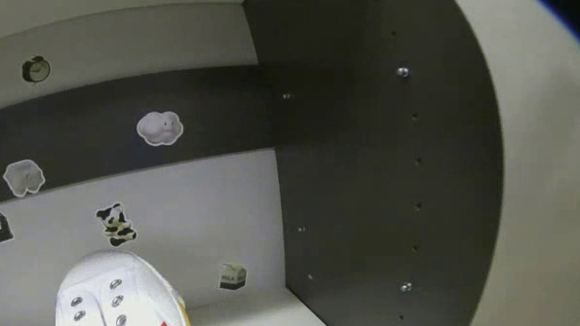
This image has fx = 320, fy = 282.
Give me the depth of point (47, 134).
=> about 35.8 centimetres
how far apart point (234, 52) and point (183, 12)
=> about 11.4 centimetres
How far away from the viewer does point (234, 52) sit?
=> about 49.0 centimetres
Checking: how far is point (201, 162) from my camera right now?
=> about 47.7 centimetres
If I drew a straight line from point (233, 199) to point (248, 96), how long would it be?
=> about 19.5 centimetres
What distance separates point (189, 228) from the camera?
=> about 47.8 centimetres
